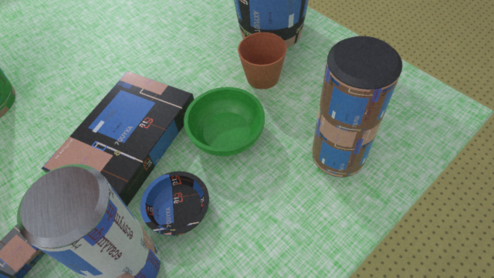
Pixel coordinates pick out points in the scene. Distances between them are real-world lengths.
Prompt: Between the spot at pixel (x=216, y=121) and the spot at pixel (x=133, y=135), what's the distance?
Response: 3.4in

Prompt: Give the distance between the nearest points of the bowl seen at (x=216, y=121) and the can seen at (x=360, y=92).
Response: 2.0in

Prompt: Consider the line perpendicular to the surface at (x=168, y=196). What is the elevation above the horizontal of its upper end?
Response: 90°

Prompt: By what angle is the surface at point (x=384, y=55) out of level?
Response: 0°

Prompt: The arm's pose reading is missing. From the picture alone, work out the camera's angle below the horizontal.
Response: 55°

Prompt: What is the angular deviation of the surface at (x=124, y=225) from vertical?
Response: 0°

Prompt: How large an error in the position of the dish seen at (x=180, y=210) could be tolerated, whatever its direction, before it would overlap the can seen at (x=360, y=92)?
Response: 4.2in

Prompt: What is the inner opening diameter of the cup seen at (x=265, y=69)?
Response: 2.0in

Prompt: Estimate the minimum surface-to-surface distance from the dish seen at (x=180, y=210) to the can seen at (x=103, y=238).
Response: 0.3in

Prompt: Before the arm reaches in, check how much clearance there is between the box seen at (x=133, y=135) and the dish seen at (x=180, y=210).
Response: 0.5in

